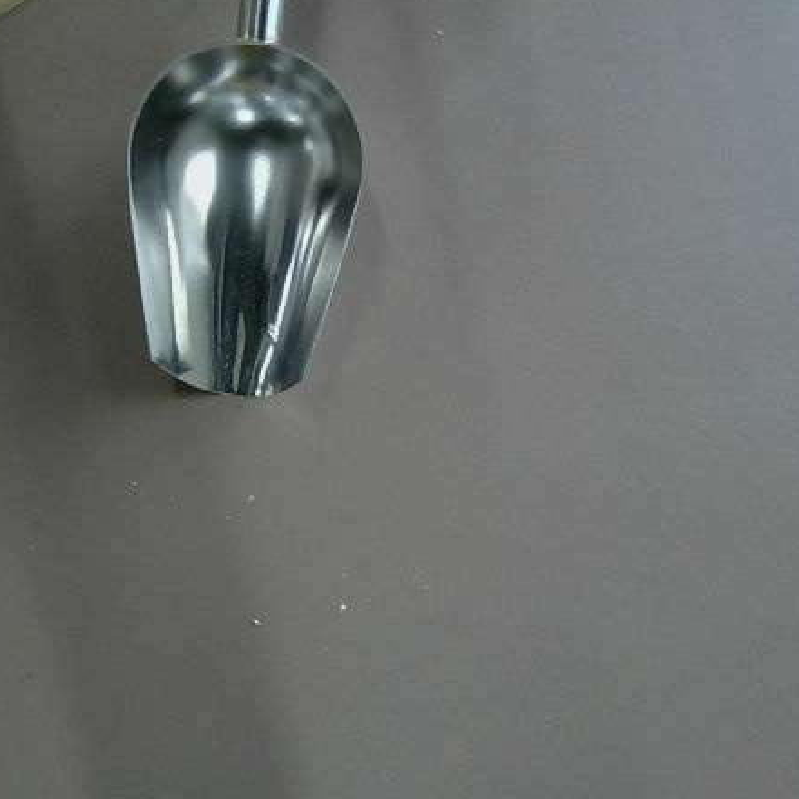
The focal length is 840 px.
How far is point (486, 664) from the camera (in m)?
0.376
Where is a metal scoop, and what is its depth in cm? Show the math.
Location: (245, 240)
Endpoints: (127, 163), (361, 163)
Size in pixels = 361 - 127 = 234 px
Physical size ~ 9.7 cm
Distance from the camera = focal length * physical size / size in pixels = 840 * 9.7 / 234 = 34.8 cm
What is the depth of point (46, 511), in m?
0.382
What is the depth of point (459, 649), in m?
0.376
